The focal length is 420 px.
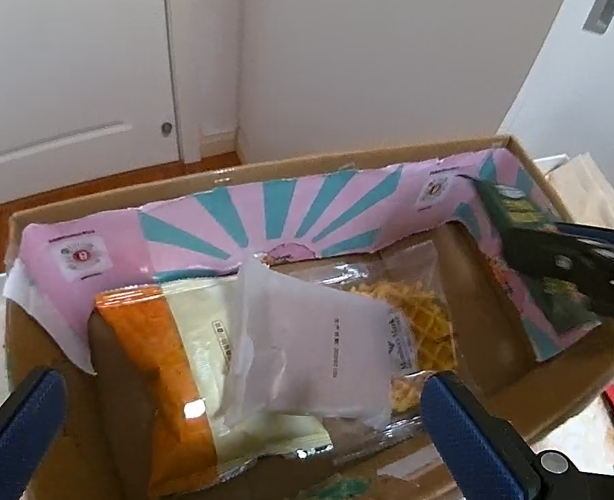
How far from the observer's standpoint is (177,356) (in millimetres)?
195

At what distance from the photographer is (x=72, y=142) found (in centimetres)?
105.1

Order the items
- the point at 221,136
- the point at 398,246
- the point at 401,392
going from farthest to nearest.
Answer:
the point at 221,136
the point at 398,246
the point at 401,392

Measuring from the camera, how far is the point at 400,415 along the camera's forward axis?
24.0 centimetres

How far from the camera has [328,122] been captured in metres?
0.701

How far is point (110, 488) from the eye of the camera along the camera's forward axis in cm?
17.5

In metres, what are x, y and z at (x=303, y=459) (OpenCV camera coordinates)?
(0.001, 0.120, 0.222)

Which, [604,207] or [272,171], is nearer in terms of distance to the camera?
[272,171]

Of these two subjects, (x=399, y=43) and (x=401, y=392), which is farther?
(x=399, y=43)

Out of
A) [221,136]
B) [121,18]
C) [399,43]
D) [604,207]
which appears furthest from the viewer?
[221,136]

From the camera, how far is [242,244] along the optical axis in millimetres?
249

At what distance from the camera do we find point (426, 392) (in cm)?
10.9

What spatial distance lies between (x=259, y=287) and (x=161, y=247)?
0.216 ft

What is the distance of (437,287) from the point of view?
27.6 cm

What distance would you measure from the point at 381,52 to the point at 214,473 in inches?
19.71

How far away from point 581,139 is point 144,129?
3.620 ft

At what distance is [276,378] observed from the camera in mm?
181

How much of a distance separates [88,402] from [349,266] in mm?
186

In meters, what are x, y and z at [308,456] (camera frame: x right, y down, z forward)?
(0.004, 0.119, 0.223)

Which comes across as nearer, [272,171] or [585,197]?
[272,171]

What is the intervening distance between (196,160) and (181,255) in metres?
1.154

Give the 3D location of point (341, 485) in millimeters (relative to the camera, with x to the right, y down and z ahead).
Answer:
(21, 116, 185)

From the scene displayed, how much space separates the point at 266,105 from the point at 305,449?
891 mm
